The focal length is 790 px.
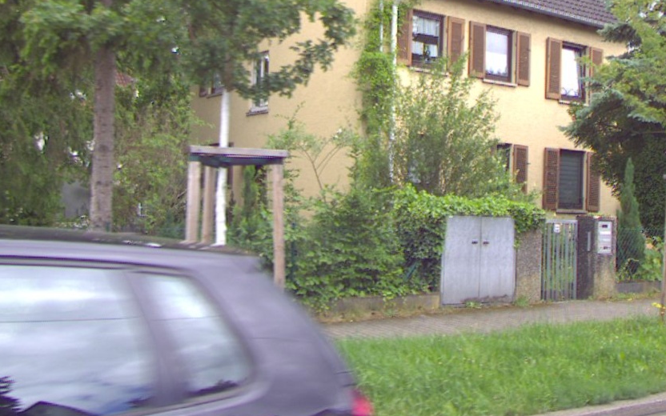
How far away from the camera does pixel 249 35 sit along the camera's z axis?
18.6 feet

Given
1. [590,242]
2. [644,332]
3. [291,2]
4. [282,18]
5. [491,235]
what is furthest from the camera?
[590,242]

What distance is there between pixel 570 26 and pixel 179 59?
18.0 m

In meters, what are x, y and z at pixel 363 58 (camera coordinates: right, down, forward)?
(0.68, -3.19, 17.41)

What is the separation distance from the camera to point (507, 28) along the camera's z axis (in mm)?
20233

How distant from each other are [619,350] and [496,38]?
591 inches

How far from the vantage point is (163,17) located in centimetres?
633

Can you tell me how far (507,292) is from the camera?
37.0 ft

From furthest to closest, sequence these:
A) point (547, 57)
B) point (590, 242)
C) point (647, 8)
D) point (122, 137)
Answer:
point (547, 57), point (122, 137), point (590, 242), point (647, 8)

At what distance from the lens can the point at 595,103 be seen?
1624 centimetres

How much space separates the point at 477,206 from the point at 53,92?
5749mm

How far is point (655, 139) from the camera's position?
16.1m

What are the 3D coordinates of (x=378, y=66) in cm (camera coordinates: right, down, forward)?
(98, -299, 1719)

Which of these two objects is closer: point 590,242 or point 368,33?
point 590,242

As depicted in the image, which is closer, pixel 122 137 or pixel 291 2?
pixel 291 2

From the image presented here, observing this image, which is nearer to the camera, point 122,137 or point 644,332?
point 644,332

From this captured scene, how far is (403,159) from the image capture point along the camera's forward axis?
42.4ft

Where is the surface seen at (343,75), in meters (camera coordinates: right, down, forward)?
(0.23, -2.90, 17.92)

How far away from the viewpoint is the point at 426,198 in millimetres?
10634

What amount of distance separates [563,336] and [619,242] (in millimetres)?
6641

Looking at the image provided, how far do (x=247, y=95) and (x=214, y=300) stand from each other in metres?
2.83

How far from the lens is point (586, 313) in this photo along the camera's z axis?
29.8ft

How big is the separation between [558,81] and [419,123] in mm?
10444
